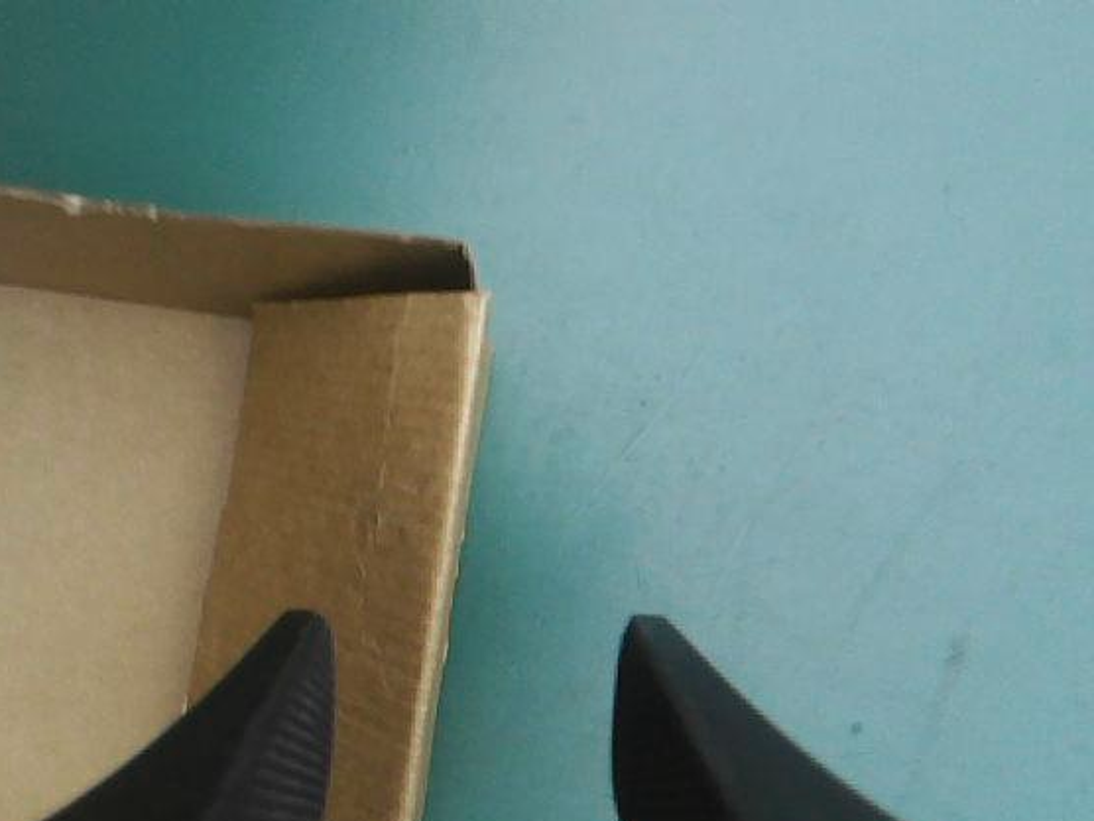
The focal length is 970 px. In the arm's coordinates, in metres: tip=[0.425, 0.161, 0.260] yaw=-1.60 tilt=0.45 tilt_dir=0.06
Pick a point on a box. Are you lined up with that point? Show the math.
Box: at (138, 432)
Going straight down, the gripper lands at: (486, 579)
Offset right in the picture ≈ -0.108 m
Offset up in the picture ≈ 0.042 m
Picture right, in the arm's axes = (cos(yaw), sin(yaw)) = (cos(-1.60), sin(-1.60)) = (-0.029, -1.000)
Picture up, in the arm's axes = (-sin(yaw), cos(yaw)) = (1.000, -0.029)
Move = offset right × picture right + offset up × picture up = -0.108 × (-0.029, -1.000) + 0.042 × (1.000, -0.029) = (0.045, 0.107) m
New position = tip + move = (0.425, 0.161) + (0.045, 0.107) = (0.470, 0.268) m
Distance to move = √(0.045² + 0.107²) = 0.116 m
Lined up (within 0.02 m)? 0.116 ≥ 0.02, so no
